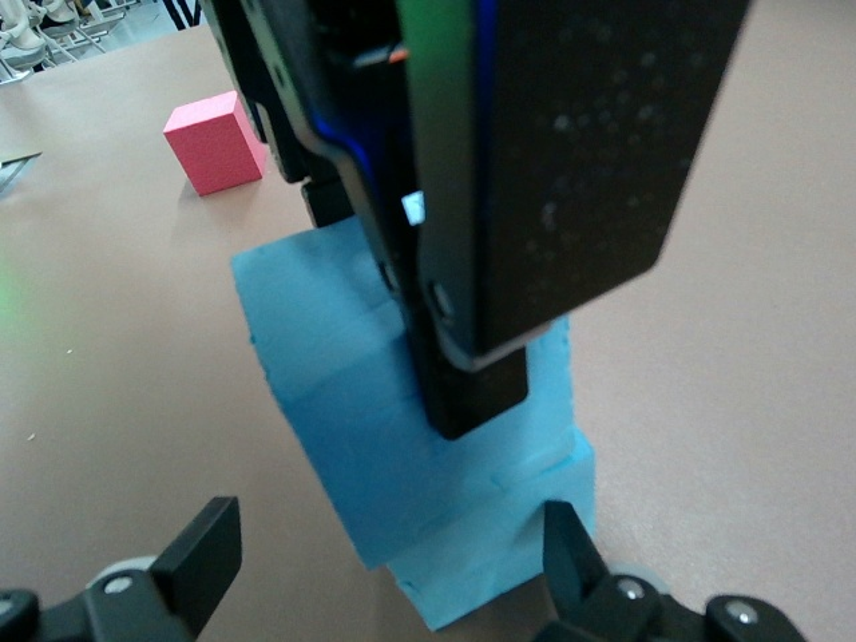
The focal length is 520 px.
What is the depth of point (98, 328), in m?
0.33
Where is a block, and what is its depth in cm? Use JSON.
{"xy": [221, 154], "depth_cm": 41.9}
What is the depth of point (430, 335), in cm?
9.4
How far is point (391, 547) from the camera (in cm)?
12.7
